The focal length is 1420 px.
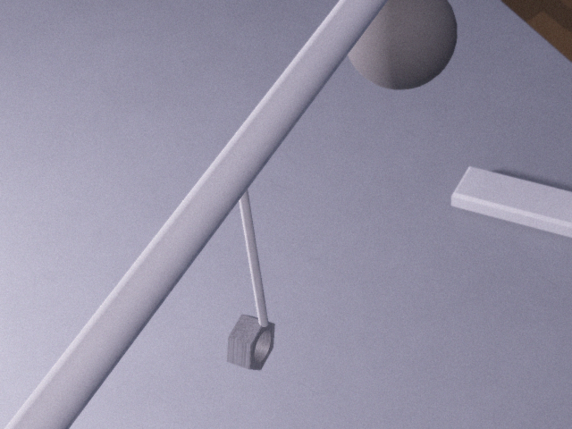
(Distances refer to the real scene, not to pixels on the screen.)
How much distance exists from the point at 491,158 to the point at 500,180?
0.036 m

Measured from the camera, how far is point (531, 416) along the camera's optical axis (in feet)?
2.501

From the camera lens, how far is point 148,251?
37.7 cm

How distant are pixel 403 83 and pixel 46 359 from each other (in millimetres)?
404

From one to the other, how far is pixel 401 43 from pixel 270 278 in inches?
15.52

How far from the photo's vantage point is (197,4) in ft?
3.527

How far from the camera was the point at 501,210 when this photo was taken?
34.12 inches

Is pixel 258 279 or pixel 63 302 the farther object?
pixel 63 302

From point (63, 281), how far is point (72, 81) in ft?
0.664

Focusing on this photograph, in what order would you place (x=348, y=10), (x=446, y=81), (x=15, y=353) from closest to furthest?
(x=348, y=10)
(x=15, y=353)
(x=446, y=81)

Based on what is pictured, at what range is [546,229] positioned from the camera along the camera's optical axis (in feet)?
2.819

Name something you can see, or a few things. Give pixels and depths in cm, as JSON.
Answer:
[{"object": "nut", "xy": [250, 343], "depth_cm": 45.0}]

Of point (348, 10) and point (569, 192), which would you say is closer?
point (348, 10)

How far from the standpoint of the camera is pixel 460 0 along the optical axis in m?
1.046

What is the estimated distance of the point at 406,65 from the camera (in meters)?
0.481

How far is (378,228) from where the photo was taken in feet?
2.884

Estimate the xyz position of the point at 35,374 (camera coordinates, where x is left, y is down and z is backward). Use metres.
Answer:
(0.145, 0.093, -0.818)

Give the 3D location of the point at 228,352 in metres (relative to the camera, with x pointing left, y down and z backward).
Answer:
(0.019, 0.044, -0.455)
